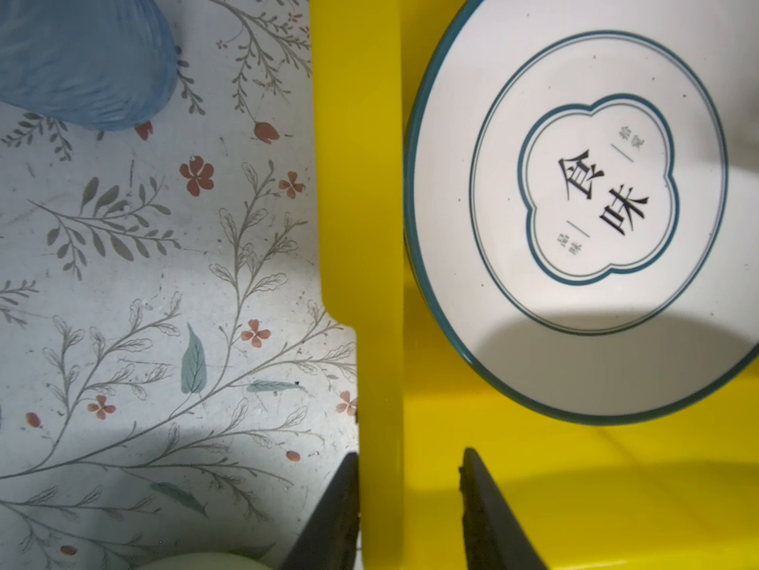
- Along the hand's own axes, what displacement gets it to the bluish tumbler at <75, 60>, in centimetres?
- left by 11.1cm, then up by 10.3cm, then forward by 6.8cm
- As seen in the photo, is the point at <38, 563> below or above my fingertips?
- below
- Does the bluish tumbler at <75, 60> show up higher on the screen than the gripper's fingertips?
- yes
